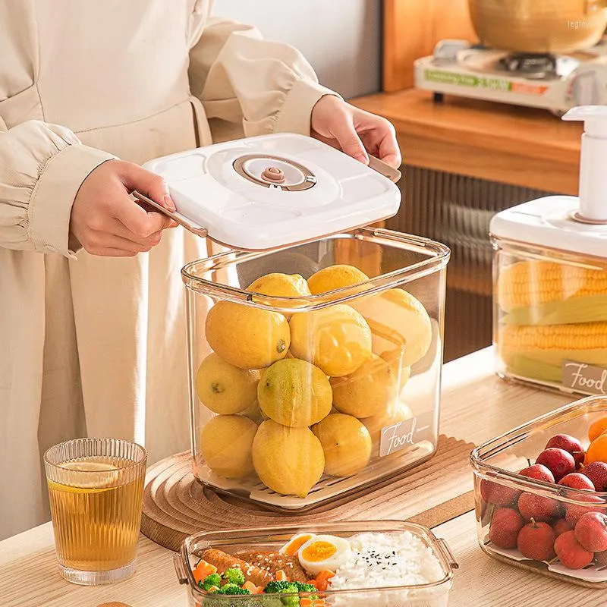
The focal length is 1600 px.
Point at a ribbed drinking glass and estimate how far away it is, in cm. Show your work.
Position in the image: (95, 507)
Opposite edges: (95, 438), (95, 584)
Span in pixels = 584 - 438 = 146 px
True span ≈ 11.2 cm
Distance from the camera = focal length * true span / span in pixels = 1600 * 11.2 / 146 = 122.7 cm
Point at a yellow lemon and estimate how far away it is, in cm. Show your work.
Position in the image: (246, 334)
Opposite edges: (206, 322), (288, 347)
Span in pixels = sqrt((288 - 206)^2 + (347 - 322)^2) = 86 px
True span ≈ 6.8 cm
Distance from the camera = focal length * true span / span in pixels = 1600 * 6.8 / 86 = 126.5 cm
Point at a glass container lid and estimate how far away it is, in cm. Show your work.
Position in the image: (275, 190)
Opposite edges: (133, 193), (400, 193)
Span in pixels = 400 - 133 = 267 px
True span ≈ 22.3 cm
Distance from the camera = focal length * true span / span in pixels = 1600 * 22.3 / 267 = 133.6 cm
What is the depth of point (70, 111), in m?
1.61
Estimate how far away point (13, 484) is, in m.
1.66
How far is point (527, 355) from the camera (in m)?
1.59
